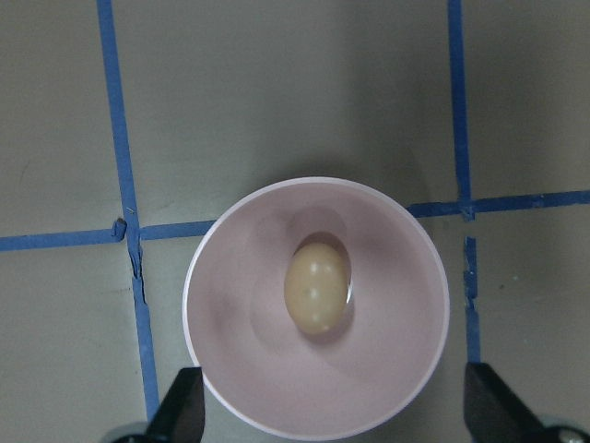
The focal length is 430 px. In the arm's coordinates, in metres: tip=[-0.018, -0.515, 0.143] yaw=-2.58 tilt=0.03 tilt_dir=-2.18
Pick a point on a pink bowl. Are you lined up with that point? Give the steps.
Pink bowl: pixel (333, 387)
Going straight down, the gripper lands at: (312, 298)
Error right in the image ≈ 0.013 m
Error up in the image ≈ -0.058 m
Image right, in the arm's axes = (cos(yaw), sin(yaw)) = (cos(-2.58), sin(-2.58)) = (-0.846, -0.533)
Image up, in the arm's axes = (-sin(yaw), cos(yaw)) = (0.533, -0.846)
Move = error right × image right + error up × image up = 0.013 × (-0.846, -0.533) + (-0.058) × (0.533, -0.846) = (-0.042, 0.042) m
Goal = tip + move = (-0.018, -0.515) + (-0.042, 0.042) = (-0.060, -0.473) m
Length of the move = √((-0.042)² + 0.042²) = 0.059 m
Lined up (within 0.02 m)? 0.059 ≥ 0.02, so no
